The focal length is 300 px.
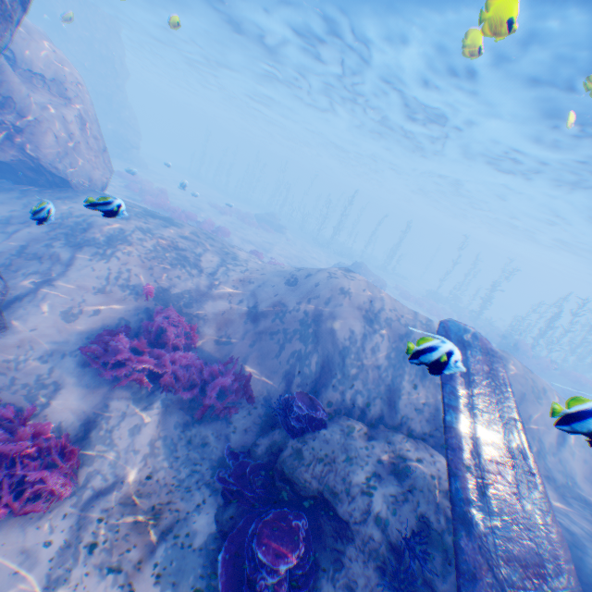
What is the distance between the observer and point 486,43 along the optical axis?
442 inches

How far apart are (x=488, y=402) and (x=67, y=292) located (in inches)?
371

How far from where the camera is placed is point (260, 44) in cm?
2048

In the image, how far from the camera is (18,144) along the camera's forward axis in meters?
9.72

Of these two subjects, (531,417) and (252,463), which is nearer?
(252,463)

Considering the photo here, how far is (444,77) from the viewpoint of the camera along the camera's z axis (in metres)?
14.5

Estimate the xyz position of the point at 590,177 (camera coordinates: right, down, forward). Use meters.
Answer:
(17.34, -7.00, 17.42)

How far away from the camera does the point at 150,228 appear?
9.88 meters

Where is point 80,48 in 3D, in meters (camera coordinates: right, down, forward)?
(-21.25, -24.45, 29.25)

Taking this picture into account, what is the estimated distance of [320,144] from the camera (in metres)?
45.9

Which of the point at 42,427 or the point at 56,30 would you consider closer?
the point at 42,427

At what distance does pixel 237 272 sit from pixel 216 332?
102 inches

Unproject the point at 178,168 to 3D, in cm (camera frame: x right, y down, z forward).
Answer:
(-2062, -2224, 5175)

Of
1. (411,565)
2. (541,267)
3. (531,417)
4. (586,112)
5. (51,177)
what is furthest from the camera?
(541,267)

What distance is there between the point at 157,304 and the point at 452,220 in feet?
214

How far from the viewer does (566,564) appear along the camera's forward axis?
4.79m

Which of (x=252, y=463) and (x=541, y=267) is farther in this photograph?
(x=541, y=267)

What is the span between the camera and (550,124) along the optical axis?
14.2m

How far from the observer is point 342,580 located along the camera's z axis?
4715 millimetres

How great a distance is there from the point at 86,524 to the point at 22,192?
11.2 meters

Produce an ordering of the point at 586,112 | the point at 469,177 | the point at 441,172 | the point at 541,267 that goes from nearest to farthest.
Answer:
the point at 586,112
the point at 469,177
the point at 441,172
the point at 541,267

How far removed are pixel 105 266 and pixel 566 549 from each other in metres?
11.1

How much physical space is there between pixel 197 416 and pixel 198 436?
1.24ft
